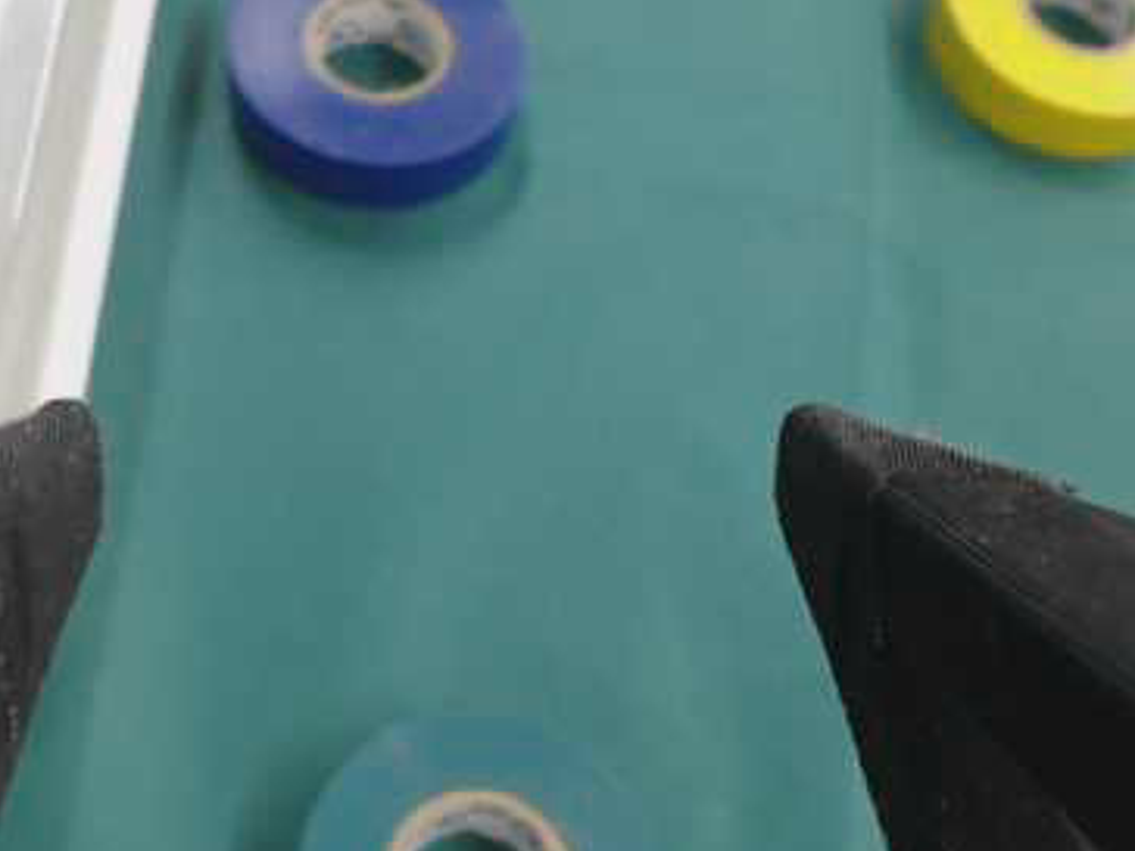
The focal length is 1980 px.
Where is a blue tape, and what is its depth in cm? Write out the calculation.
Pixel: (397, 144)
Edges: (229, 68), (522, 68)
Apparent span = 522 - 229 = 293 px
Actual span ≈ 7.2 cm
Distance = focal length · actual span / apparent span = 1980 · 7.2 / 293 = 48.7 cm
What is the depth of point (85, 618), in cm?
42.6
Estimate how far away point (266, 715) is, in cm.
41.9
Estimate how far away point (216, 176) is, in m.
0.487
